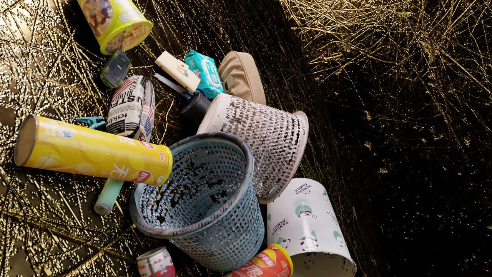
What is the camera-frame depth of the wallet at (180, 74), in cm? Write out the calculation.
Edge pixels: (160, 54), (197, 86)
Real size across the line of sight ≈ 12.1 cm
Apparent size = √((197 - 160)² + (86 - 54)²) = 49 px
Focal length ≈ 350 px
Distance from the camera = focal length · real size / apparent size = 350 · 12.1 / 49 = 86.4 cm
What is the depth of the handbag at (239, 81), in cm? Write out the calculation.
Edge pixels: (229, 51), (265, 104)
Real size across the line of sight ≈ 18.7 cm
Apparent size = √((265 - 229)² + (104 - 51)²) = 64 px
Distance from the camera = focal length · real size / apparent size = 350 · 18.7 / 64 = 102.3 cm
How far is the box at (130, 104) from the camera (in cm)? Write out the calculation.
Edge pixels: (136, 74), (136, 139)
Real size across the line of sight ≈ 12.0 cm
Apparent size = 139 - 74 = 65 px
Distance from the camera = focal length · real size / apparent size = 350 · 12.0 / 65 = 64.6 cm
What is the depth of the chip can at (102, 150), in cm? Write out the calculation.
Edge pixels: (16, 138), (173, 161)
Real size across the line of sight ≈ 23.5 cm
Apparent size = √((173 - 16)² + (161 - 138)²) = 159 px
Distance from the camera = focal length · real size / apparent size = 350 · 23.5 / 159 = 51.7 cm
